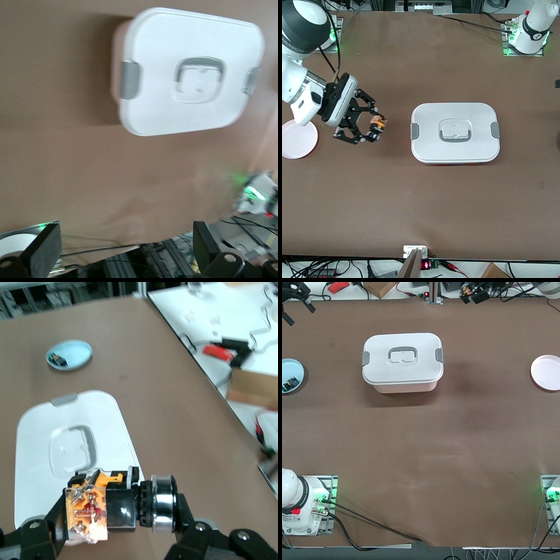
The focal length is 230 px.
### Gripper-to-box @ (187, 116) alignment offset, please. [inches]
right 4.3, up 3.5

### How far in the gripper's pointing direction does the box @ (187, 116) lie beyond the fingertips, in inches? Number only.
13.4

